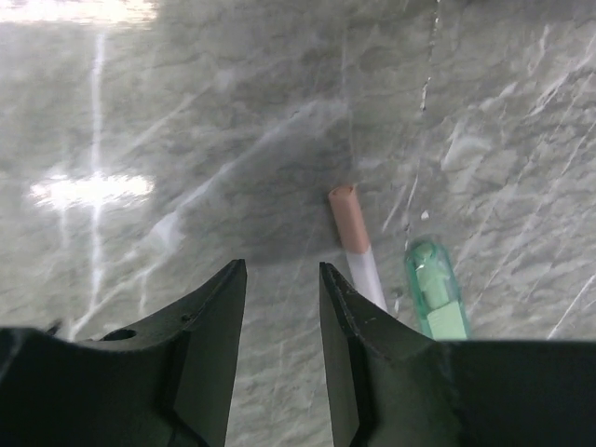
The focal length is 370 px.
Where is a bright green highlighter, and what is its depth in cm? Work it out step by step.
Location: (433, 283)
Endpoints: (413, 297), (457, 285)
Apparent span = √((457 − 413)² + (297 − 285)²) = 46 px
True span ≈ 2.4 cm
Depth = focal length × true span / apparent span = 370 × 2.4 / 46 = 19.3 cm
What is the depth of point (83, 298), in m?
0.159
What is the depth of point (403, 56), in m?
0.144
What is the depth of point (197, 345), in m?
0.080
